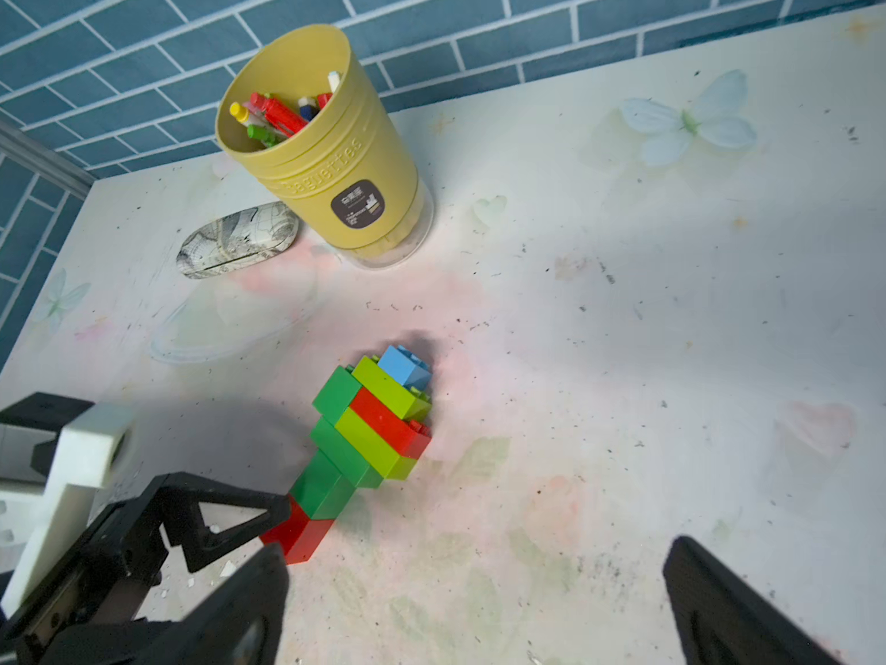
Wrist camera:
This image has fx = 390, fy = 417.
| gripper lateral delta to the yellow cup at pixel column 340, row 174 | left: 10.0cm |
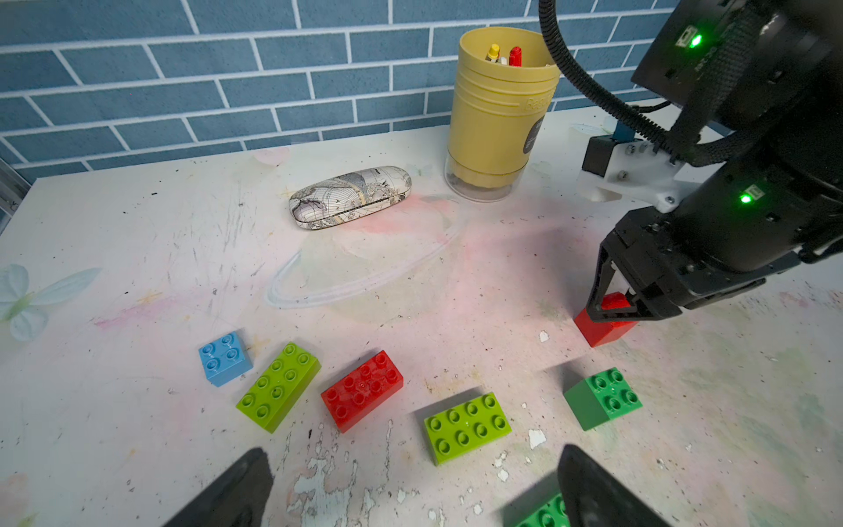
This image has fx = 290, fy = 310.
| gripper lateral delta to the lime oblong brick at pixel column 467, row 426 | right: 4.4cm |
